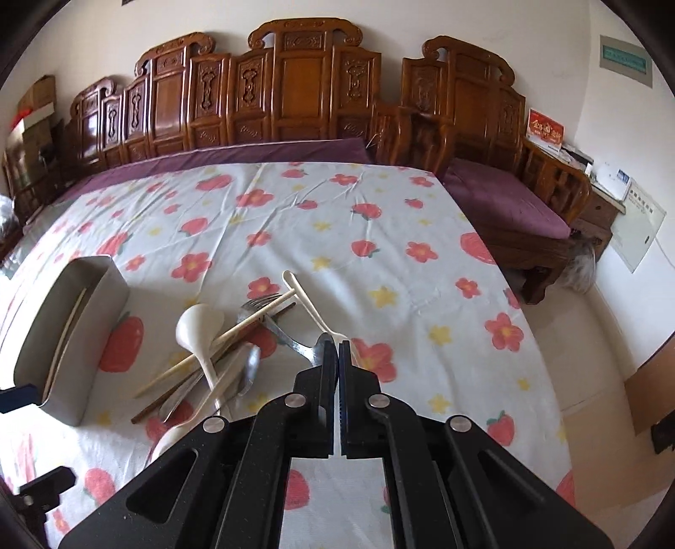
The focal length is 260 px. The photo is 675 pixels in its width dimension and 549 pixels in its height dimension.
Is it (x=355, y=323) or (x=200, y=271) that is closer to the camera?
(x=355, y=323)

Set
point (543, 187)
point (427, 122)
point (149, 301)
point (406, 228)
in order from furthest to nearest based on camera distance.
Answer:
point (543, 187)
point (427, 122)
point (406, 228)
point (149, 301)

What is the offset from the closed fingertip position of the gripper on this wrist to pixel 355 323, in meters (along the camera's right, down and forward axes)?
(0.018, 0.001, 0.125)

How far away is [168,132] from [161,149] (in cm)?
10.4

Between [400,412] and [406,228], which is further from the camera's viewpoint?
[406,228]

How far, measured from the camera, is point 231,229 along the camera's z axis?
0.352 metres

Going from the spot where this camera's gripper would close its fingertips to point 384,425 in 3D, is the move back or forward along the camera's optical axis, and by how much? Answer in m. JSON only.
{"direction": "back", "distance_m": 0.059}

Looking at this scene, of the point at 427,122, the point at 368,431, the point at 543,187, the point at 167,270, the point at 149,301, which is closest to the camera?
the point at 368,431

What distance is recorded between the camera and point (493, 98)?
86.4cm

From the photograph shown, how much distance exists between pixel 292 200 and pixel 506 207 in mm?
672

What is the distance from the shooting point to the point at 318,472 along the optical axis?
0.156 meters

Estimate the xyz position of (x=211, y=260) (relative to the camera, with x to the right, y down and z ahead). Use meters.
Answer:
(-0.158, -0.031, 0.305)

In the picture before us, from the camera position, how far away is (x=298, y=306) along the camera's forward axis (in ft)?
0.868

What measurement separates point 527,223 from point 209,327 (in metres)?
0.898

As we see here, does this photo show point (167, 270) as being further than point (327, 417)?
Yes

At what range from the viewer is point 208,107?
36.14 inches

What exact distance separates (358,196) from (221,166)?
349 millimetres

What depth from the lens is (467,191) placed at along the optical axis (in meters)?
0.689

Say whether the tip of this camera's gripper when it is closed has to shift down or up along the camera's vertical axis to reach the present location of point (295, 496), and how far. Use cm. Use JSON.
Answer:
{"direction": "down", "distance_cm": 11.7}

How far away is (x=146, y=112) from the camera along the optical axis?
2.862 ft

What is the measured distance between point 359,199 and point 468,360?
1.029 ft

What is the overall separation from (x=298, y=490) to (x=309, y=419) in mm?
130

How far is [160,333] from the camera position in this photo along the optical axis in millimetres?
226

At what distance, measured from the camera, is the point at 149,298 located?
25.7cm

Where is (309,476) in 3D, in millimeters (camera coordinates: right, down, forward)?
(-20, 141, 153)

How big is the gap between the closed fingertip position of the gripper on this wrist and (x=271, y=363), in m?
0.111

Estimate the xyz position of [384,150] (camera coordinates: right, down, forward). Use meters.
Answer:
(0.159, -0.436, 0.757)
